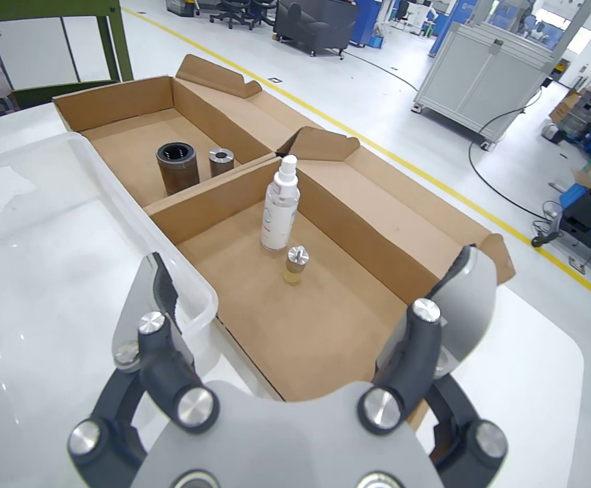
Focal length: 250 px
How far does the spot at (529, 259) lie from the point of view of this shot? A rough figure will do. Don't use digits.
One hundred forty-one centimetres
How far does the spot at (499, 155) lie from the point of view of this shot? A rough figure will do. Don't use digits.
Two hundred twenty-six centimetres
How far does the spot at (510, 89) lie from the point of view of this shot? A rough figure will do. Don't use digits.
One hundred ninety-five centimetres
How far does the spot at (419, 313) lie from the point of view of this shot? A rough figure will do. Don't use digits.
Eight centimetres
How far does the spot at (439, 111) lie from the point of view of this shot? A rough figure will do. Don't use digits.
Two hundred forty-five centimetres
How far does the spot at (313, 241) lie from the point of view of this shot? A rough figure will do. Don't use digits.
Thirty-eight centimetres
